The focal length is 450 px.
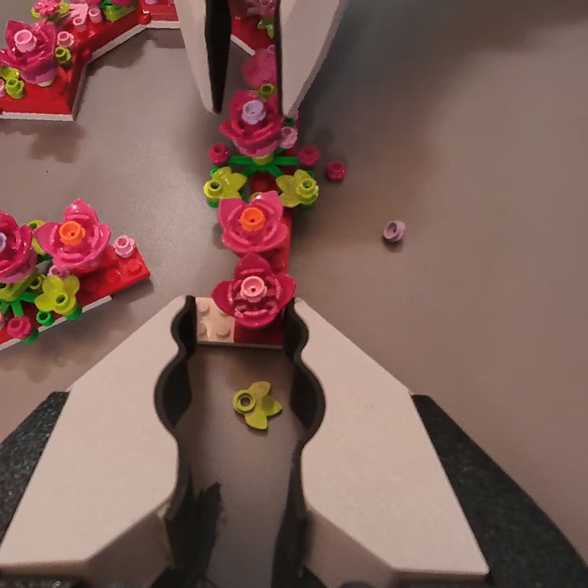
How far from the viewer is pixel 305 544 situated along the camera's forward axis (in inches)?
2.73

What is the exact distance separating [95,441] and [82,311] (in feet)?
0.29

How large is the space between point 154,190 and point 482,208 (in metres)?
0.12

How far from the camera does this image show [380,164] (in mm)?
191

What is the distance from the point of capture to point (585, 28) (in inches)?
9.11

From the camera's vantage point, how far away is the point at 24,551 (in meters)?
0.06

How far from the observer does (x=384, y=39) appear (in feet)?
0.73

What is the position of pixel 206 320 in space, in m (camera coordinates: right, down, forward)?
(-0.031, 0.010, 0.152)

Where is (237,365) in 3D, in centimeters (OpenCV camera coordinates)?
(-2.0, 2.5, 14.9)

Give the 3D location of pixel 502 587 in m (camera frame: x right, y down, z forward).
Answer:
(0.028, 0.040, 0.061)

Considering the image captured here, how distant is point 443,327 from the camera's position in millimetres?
162

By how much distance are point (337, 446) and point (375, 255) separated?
102 mm

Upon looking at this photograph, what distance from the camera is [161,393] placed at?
0.09 metres

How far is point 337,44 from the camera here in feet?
0.72

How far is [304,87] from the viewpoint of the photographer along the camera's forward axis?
0.15 metres
